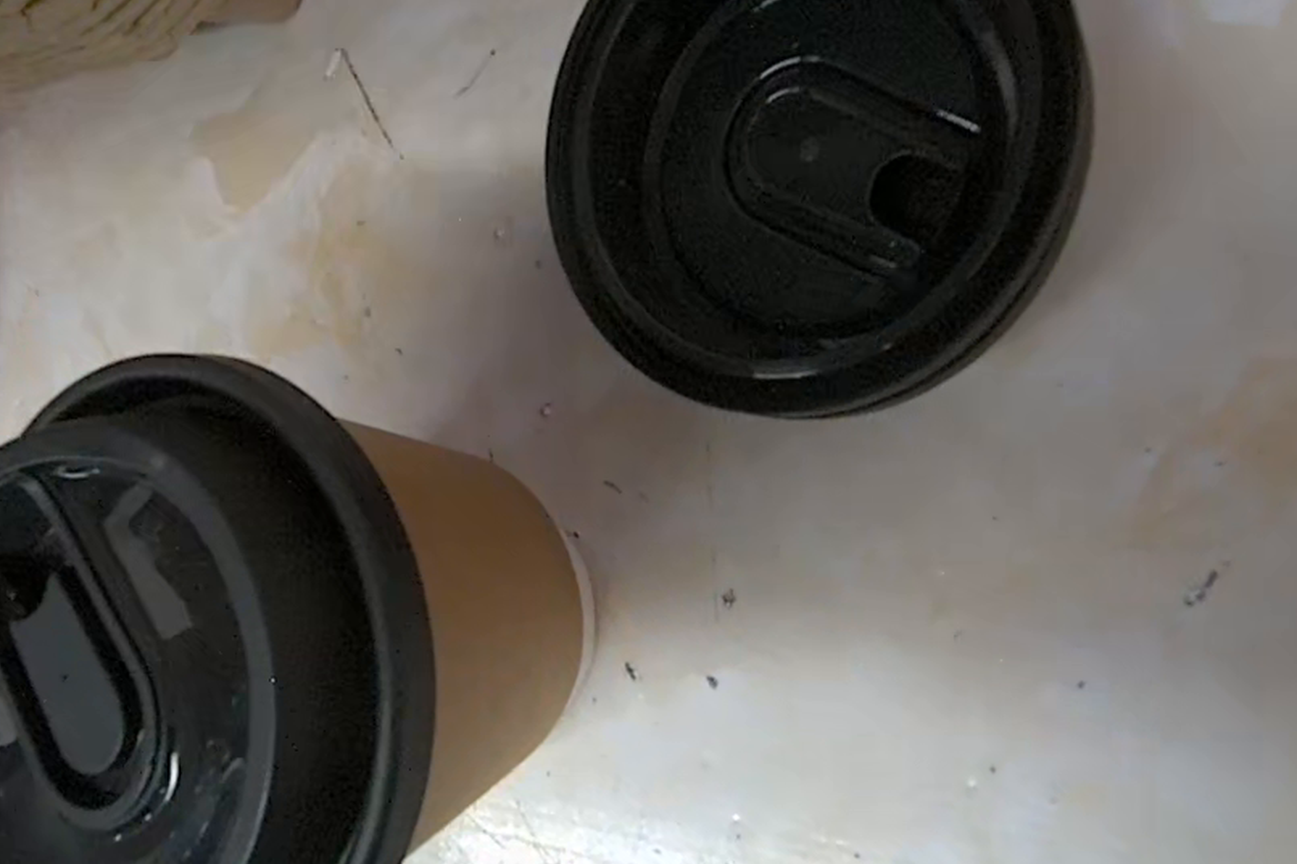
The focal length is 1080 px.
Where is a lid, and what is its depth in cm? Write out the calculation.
Position in the image: (824, 74)
Edges: (551, 124), (1089, 124)
Apparent span = 1089 − 551 = 538 px
True span ≈ 9.1 cm
Distance from the camera = focal length × true span ÷ apparent span = 1080 × 9.1 ÷ 538 = 18.3 cm
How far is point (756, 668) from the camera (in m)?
0.214
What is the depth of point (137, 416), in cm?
15.4
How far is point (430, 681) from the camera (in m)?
0.149
